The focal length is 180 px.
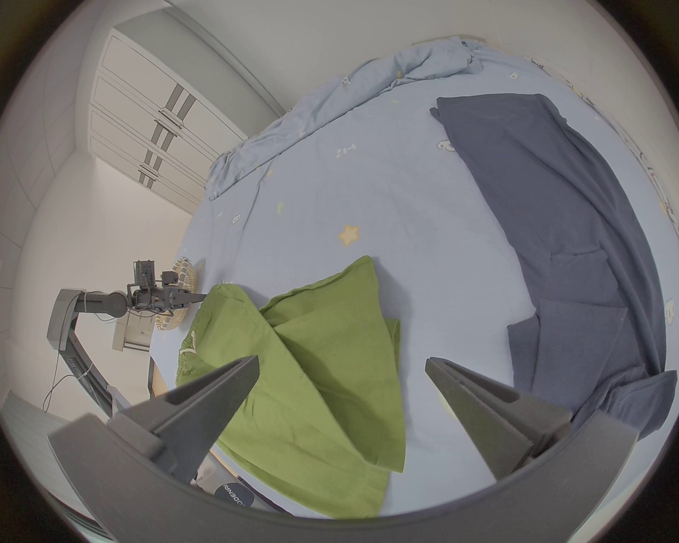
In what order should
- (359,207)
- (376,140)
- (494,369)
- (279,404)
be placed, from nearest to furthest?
(494,369), (279,404), (359,207), (376,140)

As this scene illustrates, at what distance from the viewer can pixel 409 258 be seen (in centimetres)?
21.1

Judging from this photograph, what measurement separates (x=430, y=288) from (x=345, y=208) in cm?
18.8

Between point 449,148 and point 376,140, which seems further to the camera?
point 376,140

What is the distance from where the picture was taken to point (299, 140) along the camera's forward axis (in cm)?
53.8

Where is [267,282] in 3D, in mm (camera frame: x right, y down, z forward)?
(-131, 21, 324)

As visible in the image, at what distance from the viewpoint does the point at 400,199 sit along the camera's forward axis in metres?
0.25

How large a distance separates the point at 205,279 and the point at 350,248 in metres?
0.50

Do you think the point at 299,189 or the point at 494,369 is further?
the point at 299,189

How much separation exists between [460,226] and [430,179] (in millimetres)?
94

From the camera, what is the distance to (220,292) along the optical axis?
0.36 m

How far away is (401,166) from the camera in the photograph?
27.1cm

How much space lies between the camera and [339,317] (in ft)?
0.64

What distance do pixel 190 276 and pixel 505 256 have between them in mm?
728

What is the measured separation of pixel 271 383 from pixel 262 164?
737 mm

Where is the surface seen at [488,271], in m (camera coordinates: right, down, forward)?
(0.158, 0.000, 0.160)

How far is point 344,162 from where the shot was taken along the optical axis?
1.153ft

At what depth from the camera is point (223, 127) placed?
914mm

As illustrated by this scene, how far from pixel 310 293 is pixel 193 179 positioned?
1.95 meters

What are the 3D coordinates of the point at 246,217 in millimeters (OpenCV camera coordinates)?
(-270, -159, 491)

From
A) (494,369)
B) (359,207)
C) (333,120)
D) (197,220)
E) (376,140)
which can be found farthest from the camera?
(197,220)

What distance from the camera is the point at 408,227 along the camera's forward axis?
0.23 meters

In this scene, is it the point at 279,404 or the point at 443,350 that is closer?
the point at 443,350
